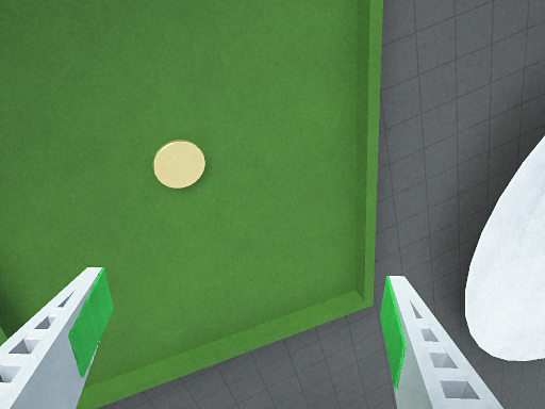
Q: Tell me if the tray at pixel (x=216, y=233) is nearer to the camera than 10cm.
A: No
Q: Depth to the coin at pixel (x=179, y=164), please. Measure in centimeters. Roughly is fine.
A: 18cm
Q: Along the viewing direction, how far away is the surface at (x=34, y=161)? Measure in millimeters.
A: 166mm
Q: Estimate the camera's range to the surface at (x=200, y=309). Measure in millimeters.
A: 227mm
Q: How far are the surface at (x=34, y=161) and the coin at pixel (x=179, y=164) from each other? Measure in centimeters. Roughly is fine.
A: 5cm
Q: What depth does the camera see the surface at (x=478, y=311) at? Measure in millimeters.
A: 293mm
